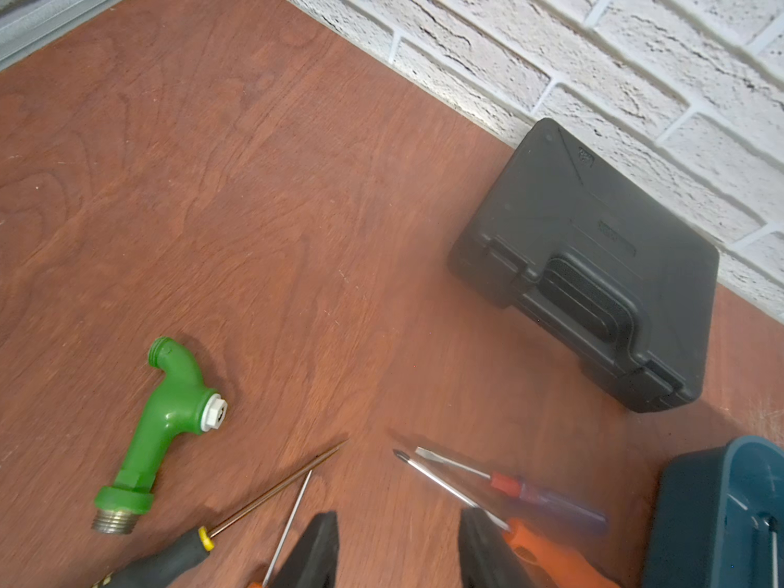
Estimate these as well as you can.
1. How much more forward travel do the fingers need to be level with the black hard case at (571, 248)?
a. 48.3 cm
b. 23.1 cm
b
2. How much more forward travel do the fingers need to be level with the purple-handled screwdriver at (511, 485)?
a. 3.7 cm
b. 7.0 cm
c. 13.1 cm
c
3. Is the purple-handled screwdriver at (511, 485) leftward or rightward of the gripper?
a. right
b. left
a
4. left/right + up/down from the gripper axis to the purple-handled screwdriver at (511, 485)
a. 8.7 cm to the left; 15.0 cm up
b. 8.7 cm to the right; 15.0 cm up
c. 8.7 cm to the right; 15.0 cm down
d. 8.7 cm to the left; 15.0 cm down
c
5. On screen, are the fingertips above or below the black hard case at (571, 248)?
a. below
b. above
a
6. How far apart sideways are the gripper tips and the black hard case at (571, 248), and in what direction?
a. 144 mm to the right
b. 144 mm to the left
a
